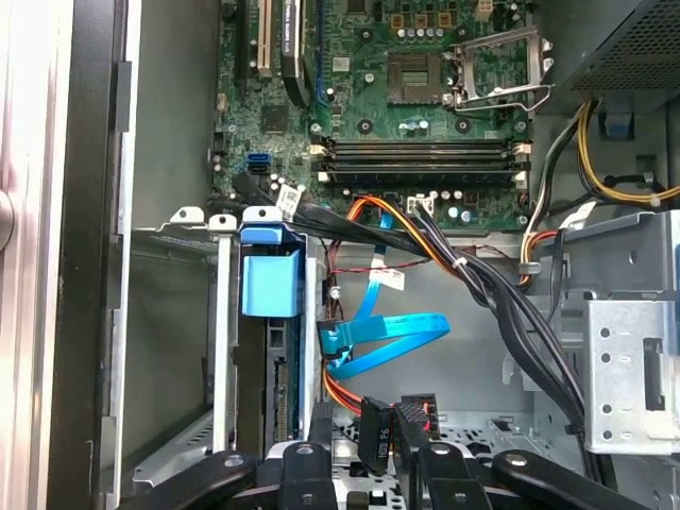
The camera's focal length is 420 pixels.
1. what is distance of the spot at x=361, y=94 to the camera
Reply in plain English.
About 331 mm from the camera.
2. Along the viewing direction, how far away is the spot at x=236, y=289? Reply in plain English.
Approximately 194 mm.
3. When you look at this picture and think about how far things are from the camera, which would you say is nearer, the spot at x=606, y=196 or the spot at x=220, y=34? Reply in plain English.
The spot at x=606, y=196 is the nearer one.
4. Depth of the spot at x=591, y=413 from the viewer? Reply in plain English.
It's roughly 168 mm from the lens.
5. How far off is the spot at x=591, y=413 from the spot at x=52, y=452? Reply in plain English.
Close to 217 mm.
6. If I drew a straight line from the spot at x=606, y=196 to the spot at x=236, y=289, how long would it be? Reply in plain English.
About 249 mm.
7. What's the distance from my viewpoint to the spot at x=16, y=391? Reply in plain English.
It's 354 mm away.
